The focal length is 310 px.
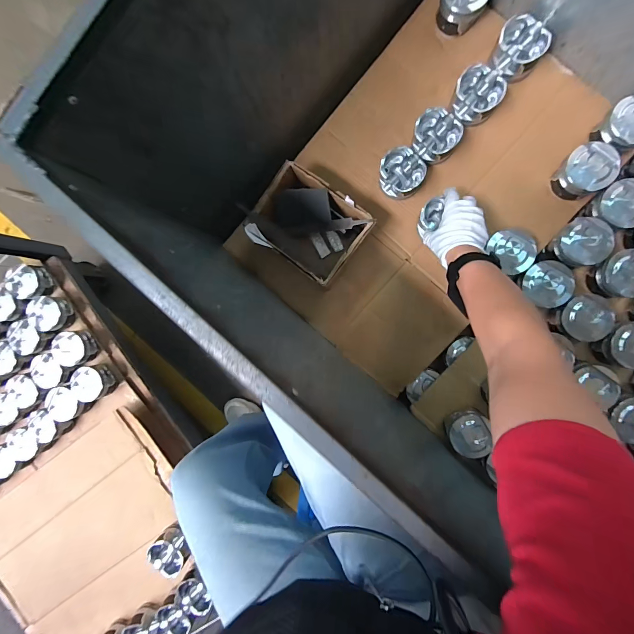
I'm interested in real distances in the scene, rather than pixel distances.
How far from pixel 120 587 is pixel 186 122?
1.054 m

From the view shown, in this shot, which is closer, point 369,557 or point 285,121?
point 369,557

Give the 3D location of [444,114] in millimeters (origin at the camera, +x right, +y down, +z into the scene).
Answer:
(236, -375, 581)

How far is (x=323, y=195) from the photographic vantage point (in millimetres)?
569

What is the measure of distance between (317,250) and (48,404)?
0.784m

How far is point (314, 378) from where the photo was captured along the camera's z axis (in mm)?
363

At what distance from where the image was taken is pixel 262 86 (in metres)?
0.481

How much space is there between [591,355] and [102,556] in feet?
3.931

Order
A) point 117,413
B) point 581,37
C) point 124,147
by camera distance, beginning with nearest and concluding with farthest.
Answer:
point 124,147 < point 581,37 < point 117,413

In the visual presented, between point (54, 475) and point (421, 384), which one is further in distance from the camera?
point (54, 475)

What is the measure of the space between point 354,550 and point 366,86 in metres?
0.812

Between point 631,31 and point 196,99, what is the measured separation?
26.54 inches

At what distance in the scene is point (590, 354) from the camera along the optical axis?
598 millimetres

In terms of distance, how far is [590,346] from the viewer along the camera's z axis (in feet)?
1.966

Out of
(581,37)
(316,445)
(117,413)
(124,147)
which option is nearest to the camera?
(316,445)

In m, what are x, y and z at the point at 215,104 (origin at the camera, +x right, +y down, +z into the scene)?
(-0.140, -0.293, 0.430)

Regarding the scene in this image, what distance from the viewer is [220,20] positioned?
0.355m

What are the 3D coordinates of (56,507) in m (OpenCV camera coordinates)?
(-0.662, 0.486, 0.795)

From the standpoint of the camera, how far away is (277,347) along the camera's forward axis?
0.356 meters

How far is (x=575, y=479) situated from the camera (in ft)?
0.578

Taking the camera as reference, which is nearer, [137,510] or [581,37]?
[581,37]

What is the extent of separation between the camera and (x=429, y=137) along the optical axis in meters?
0.581

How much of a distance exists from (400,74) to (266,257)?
468 millimetres
